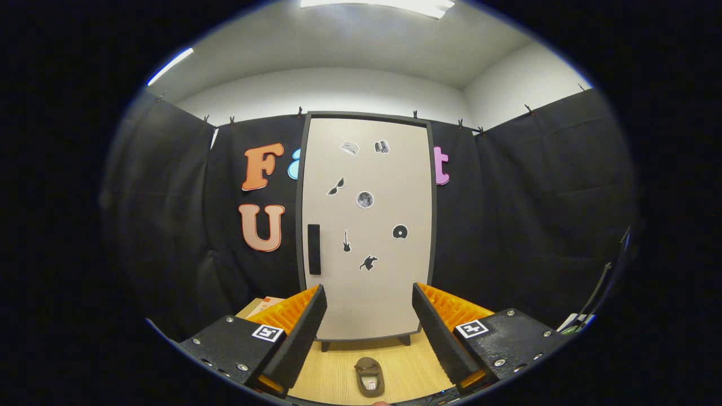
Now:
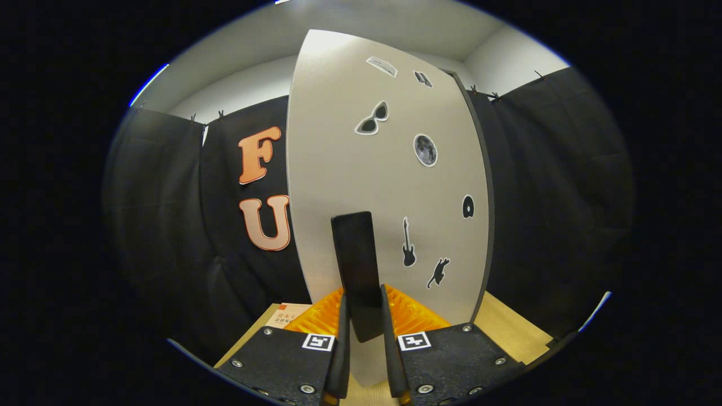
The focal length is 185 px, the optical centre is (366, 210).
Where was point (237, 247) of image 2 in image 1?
[230, 244]
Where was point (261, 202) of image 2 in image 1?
[259, 208]
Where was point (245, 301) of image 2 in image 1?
[229, 293]
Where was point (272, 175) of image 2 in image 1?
[271, 187]
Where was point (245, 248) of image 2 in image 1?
[237, 246]
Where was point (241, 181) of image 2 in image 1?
[244, 188]
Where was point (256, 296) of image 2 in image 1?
[240, 289]
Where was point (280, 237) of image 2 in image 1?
[272, 240]
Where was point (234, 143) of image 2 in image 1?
[241, 151]
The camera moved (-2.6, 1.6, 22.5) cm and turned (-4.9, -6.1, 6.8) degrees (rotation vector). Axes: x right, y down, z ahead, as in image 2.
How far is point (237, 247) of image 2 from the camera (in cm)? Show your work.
In image 1: (230, 244)
Lens distortion: too large to triangulate
Depth ≈ 76.7 cm
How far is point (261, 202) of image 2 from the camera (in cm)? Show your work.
In image 1: (259, 208)
Lens distortion: too large to triangulate
Depth ≈ 74.8 cm
